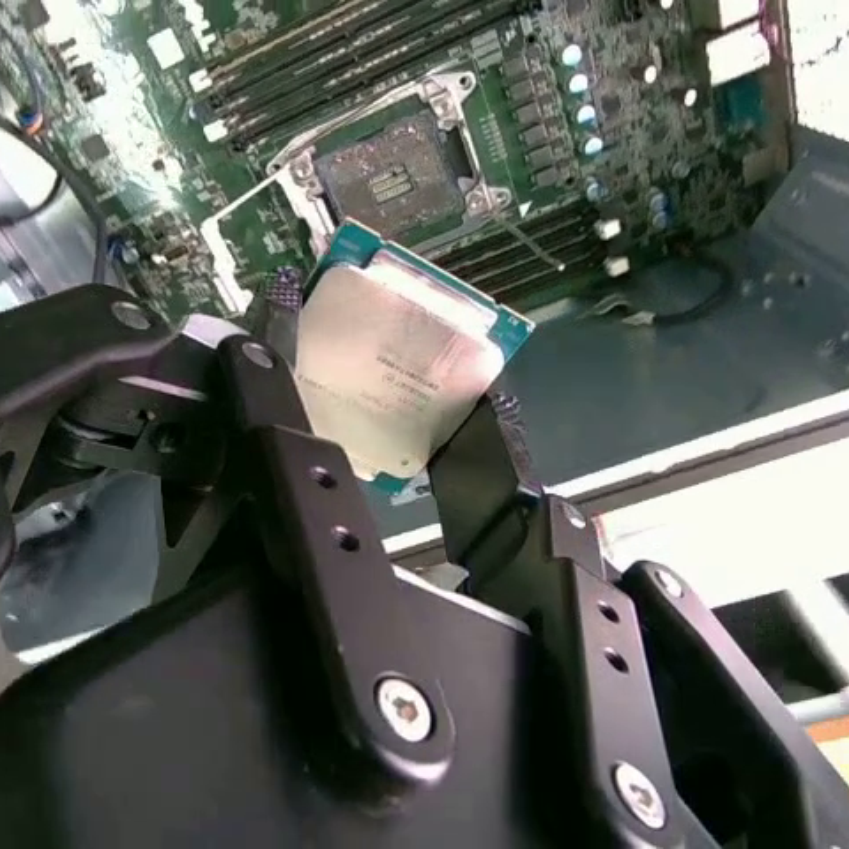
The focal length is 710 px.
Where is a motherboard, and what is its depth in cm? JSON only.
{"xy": [545, 145], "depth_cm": 32.0}
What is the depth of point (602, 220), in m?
0.330
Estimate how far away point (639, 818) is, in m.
0.064
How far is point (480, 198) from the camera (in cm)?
33.4
